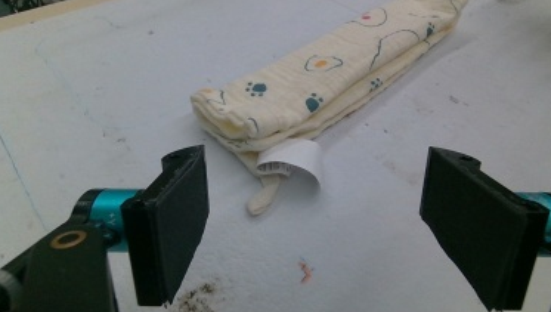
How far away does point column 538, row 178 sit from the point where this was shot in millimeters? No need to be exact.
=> Roughly 208 mm.
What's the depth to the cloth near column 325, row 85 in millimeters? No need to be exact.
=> Roughly 224 mm.
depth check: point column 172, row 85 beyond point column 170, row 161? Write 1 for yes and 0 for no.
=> 1
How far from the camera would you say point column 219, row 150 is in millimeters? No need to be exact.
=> Roughly 219 mm.
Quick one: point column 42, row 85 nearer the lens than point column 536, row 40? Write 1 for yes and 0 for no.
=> 1
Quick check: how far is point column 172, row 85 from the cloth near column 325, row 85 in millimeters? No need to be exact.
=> Roughly 126 mm.
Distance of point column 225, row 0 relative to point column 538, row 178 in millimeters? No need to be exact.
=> Roughly 339 mm.
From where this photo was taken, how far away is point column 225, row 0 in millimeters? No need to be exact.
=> Roughly 364 mm.
